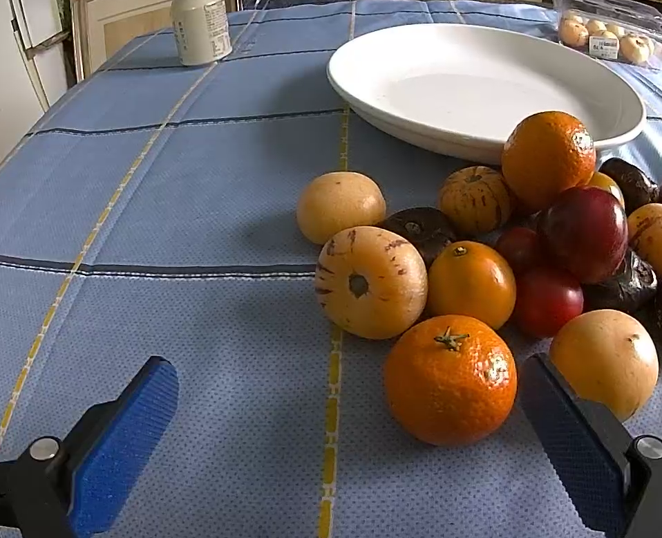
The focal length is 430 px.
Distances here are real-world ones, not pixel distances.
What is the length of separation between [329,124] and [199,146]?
101 mm

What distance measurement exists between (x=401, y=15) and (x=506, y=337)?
52.4 centimetres

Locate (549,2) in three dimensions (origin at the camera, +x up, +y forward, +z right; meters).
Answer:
(0.900, 1.100, 0.740)

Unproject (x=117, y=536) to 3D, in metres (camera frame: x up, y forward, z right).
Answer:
(-0.101, 0.121, -0.080)

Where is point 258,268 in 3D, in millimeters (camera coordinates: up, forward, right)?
(0, 212, -37)

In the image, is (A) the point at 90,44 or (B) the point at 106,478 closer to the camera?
(B) the point at 106,478

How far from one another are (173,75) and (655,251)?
473 millimetres

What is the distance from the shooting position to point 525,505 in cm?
12.2

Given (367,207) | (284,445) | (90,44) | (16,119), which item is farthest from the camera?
(90,44)

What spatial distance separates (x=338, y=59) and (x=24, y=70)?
1.362m

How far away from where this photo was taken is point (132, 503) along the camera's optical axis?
13.1 cm

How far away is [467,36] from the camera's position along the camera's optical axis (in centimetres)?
37.1

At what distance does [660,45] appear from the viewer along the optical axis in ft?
1.209

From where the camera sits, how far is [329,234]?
0.668 feet

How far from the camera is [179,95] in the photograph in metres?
0.376

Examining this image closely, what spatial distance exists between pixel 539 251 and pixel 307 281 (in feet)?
0.353

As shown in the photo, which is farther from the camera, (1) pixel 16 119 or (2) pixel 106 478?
(1) pixel 16 119

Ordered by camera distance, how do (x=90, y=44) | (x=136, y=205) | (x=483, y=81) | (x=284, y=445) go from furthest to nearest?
(x=90, y=44), (x=483, y=81), (x=136, y=205), (x=284, y=445)

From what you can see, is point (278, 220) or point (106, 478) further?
point (278, 220)

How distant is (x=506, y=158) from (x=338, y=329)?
0.360ft

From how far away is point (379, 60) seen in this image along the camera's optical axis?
1.131ft

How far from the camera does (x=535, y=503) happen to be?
0.121 meters

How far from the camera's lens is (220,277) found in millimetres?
209
